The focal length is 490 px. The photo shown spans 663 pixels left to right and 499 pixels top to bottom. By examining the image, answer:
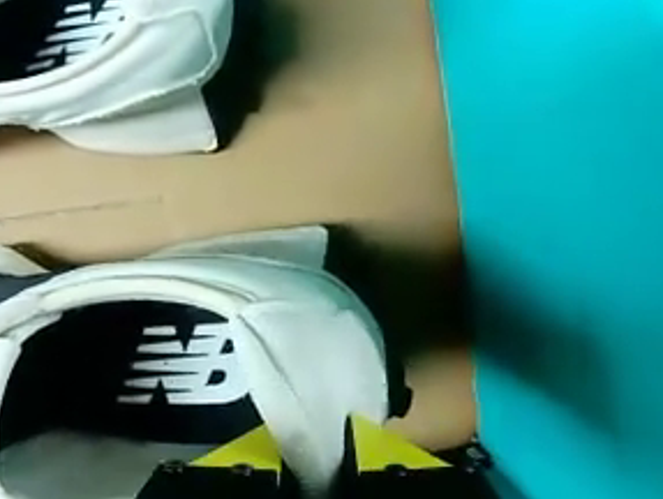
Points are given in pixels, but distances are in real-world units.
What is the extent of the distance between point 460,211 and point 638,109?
13.0 cm

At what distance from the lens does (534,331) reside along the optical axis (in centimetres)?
16.2

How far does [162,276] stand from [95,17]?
5.03 inches

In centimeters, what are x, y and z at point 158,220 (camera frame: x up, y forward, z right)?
(1.3, 21.8, -8.1)

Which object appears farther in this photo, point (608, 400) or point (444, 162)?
point (444, 162)

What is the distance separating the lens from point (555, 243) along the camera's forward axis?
0.145 metres

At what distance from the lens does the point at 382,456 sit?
0.094 m

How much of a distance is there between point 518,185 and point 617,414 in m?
0.088

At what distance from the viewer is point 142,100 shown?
15.8 cm

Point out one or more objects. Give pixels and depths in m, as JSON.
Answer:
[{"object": "shoebox", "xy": [597, 162], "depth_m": 0.117}]

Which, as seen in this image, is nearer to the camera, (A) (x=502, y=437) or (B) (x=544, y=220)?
(B) (x=544, y=220)

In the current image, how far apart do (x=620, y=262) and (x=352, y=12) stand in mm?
175

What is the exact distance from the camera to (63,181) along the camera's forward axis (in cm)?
21.3

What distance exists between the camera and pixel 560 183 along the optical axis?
138 mm

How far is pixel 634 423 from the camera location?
0.105 meters

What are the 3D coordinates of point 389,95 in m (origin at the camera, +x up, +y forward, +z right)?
(0.073, 0.224, 0.028)

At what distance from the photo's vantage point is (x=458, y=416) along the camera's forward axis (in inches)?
8.83

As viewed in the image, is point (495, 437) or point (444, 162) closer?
point (495, 437)
